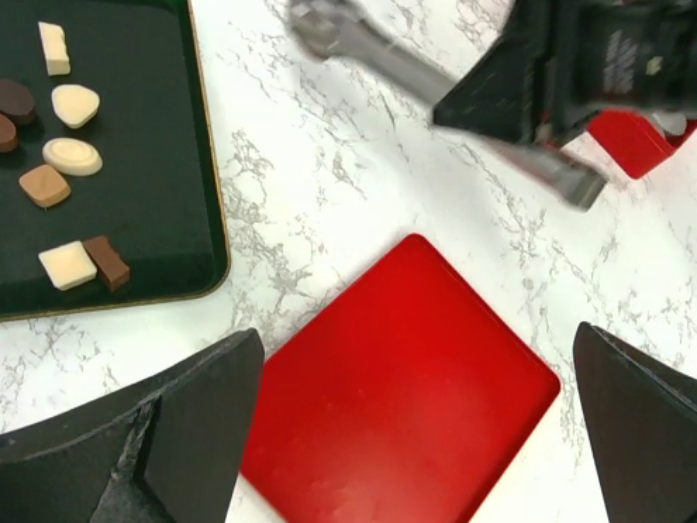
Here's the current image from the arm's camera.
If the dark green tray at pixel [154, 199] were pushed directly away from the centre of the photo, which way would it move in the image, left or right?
Left.
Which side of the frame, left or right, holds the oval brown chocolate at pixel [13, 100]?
Left.
